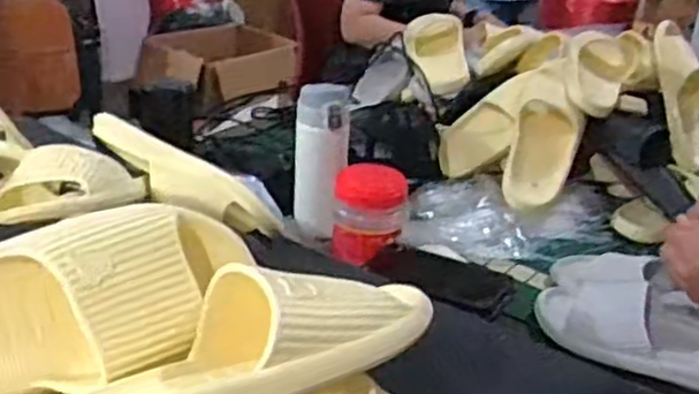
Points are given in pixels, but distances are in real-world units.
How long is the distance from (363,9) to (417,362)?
171.6 centimetres

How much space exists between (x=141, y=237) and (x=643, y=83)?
1.166 m

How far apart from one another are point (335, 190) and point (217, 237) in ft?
1.553

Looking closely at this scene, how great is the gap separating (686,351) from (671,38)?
2.496ft

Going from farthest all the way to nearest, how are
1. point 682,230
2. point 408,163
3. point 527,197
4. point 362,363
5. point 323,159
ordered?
1. point 408,163
2. point 527,197
3. point 323,159
4. point 682,230
5. point 362,363

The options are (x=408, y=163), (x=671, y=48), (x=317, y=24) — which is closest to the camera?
(x=408, y=163)

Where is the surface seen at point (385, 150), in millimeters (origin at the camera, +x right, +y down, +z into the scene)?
(61, -79, 1362)

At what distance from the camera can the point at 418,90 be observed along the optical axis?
1564 mm

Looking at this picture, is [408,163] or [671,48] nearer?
[408,163]

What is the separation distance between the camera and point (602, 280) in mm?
1001

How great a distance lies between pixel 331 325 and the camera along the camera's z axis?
1.466ft

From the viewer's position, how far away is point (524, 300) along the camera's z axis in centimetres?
97.2

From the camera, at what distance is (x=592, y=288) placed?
1.013 m

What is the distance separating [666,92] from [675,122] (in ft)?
0.194

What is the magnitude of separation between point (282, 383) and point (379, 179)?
0.596 m

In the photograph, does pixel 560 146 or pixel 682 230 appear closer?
pixel 682 230

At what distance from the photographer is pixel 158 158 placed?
0.847 m

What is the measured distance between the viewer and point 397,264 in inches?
38.75

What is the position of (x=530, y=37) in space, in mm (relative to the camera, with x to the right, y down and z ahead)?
(350, -309, 1540)

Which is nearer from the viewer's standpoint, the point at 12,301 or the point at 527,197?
the point at 12,301

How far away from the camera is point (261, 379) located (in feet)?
1.384

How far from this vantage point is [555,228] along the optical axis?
116.4cm

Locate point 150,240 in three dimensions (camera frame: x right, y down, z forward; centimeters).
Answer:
(-12.4, 2.7, 50.9)
